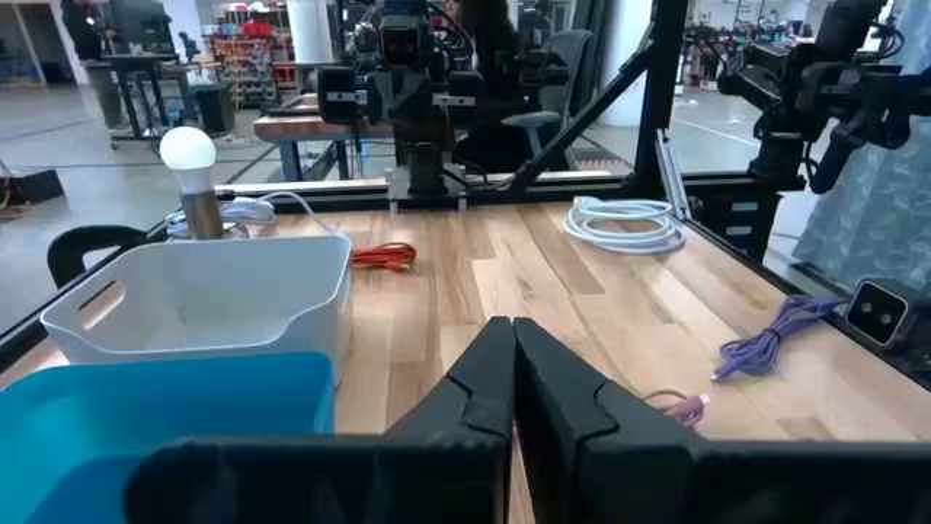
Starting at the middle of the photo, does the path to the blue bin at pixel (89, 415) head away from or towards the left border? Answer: towards
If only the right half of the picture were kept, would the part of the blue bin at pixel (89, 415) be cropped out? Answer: yes
